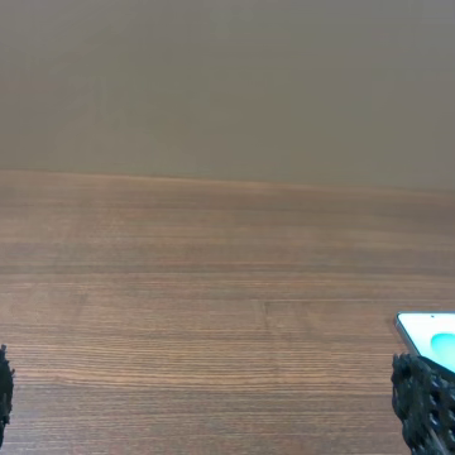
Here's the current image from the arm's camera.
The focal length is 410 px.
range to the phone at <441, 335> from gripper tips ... 0.334 m
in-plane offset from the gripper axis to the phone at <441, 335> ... right: 0.201 m, then down: 0.167 m
